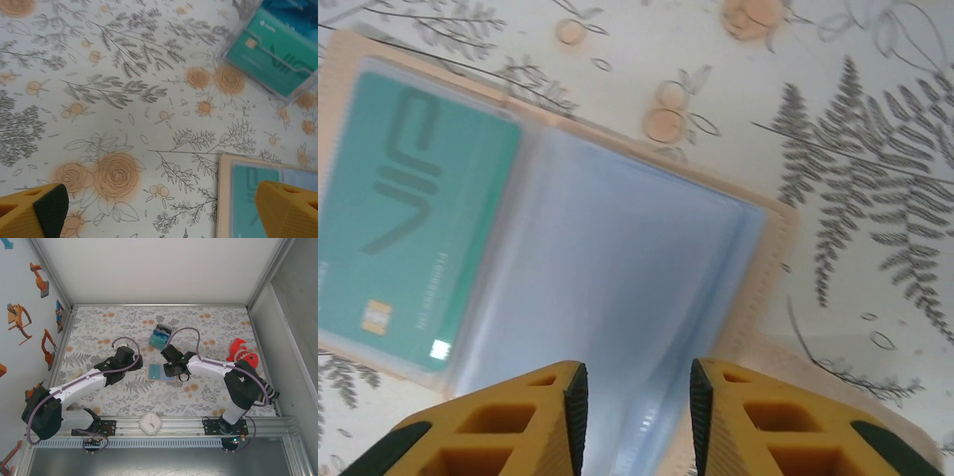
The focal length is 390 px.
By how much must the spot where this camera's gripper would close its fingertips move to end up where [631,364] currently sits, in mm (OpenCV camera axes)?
(-2, 9, 38)

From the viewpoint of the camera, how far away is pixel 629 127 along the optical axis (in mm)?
127

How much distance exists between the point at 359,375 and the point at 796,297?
0.155 meters

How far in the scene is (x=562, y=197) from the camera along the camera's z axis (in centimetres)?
12.9

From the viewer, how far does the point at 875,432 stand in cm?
6.0

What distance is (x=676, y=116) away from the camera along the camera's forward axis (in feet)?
0.413

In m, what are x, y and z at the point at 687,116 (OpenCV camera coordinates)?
(0.016, -0.039, 0.126)

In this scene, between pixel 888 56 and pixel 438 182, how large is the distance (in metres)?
0.148

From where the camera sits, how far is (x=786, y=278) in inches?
5.00

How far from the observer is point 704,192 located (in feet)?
0.415

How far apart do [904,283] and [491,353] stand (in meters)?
0.139

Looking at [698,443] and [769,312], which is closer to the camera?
[698,443]

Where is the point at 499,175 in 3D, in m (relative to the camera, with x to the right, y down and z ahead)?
(-0.045, -0.020, 0.128)

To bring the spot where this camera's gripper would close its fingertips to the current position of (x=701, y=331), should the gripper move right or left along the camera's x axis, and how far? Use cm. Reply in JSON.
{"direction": "right", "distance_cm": 2.1}

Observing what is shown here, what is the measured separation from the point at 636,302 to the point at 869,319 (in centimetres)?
7.6

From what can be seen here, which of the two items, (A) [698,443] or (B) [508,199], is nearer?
(A) [698,443]

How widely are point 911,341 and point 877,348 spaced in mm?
11

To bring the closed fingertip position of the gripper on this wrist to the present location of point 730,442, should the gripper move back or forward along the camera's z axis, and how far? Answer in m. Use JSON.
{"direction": "back", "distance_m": 0.033}

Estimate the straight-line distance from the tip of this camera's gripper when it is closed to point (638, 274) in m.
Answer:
0.042

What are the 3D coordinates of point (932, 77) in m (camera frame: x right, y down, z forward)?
(0.091, -0.050, 0.120)

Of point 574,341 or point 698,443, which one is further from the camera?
point 574,341

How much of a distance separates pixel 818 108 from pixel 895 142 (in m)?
0.026

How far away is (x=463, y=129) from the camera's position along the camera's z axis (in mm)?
127

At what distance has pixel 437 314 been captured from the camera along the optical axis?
13.2 cm

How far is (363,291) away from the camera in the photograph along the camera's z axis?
132 mm
